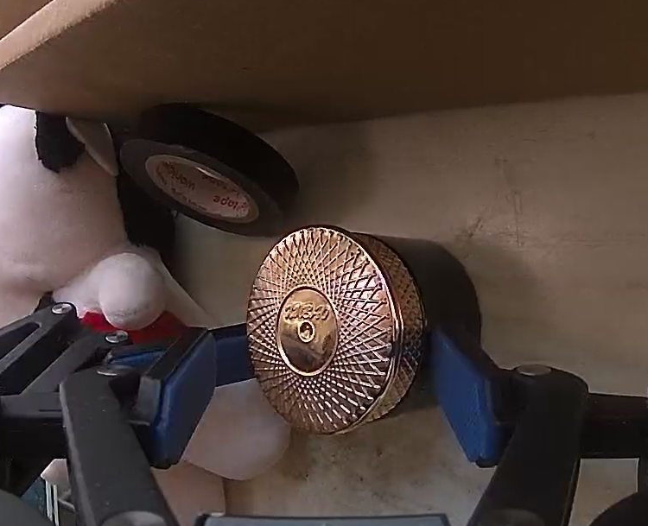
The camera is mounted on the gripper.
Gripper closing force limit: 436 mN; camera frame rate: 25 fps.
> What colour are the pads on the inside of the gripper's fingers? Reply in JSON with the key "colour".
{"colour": "blue"}
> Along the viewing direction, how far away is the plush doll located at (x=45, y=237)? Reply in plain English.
Approximately 21.6 centimeters.
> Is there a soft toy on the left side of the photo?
Yes, there is a soft toy on the left side.
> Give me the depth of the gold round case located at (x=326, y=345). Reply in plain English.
Approximately 13.7 centimeters.
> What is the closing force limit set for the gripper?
436 mN
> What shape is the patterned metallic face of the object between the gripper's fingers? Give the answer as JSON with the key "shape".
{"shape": "round"}
